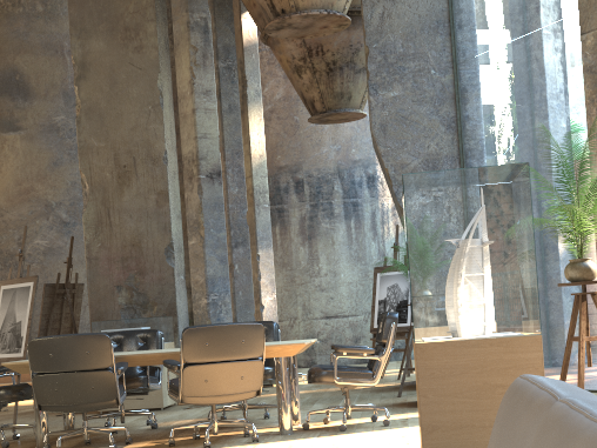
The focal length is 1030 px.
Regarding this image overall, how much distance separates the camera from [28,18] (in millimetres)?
19587

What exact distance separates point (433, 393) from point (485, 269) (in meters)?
29.6

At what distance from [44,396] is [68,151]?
41.4ft

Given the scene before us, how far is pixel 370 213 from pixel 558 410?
1724 cm

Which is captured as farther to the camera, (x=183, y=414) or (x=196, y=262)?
(x=196, y=262)

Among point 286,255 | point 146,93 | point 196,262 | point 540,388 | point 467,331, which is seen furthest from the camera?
point 467,331

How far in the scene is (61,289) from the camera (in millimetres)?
12629

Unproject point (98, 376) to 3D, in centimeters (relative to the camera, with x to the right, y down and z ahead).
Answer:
(-146, 111, 737)

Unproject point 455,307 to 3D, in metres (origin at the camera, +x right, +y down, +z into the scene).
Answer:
(4.85, 2.62, 32.47)

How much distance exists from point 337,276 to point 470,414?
535 inches

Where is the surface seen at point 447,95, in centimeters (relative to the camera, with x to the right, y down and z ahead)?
(160, -138, 1161)

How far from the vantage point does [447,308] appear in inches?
1317

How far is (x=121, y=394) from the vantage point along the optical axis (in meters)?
7.64

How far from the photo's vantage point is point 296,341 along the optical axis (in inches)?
325

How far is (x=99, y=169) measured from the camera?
12.4 metres

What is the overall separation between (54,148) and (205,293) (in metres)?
9.15

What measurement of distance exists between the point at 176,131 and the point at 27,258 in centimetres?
410

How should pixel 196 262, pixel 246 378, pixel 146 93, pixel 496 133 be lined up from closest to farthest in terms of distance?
pixel 246 378
pixel 196 262
pixel 146 93
pixel 496 133

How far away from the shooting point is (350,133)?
61.9ft

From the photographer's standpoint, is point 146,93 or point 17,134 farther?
point 17,134

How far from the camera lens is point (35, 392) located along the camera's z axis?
740 centimetres

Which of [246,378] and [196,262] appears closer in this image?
[246,378]

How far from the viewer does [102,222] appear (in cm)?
1239
